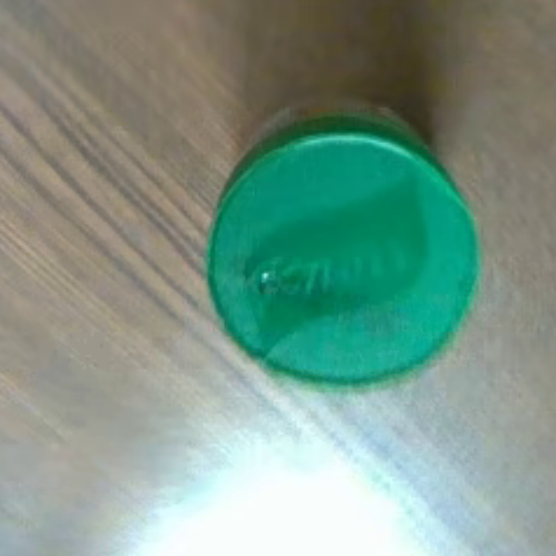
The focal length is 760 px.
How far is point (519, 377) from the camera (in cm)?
28.4
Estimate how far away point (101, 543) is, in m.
0.30
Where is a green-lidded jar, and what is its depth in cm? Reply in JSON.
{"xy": [342, 237], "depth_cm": 18.1}
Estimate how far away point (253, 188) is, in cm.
17.8
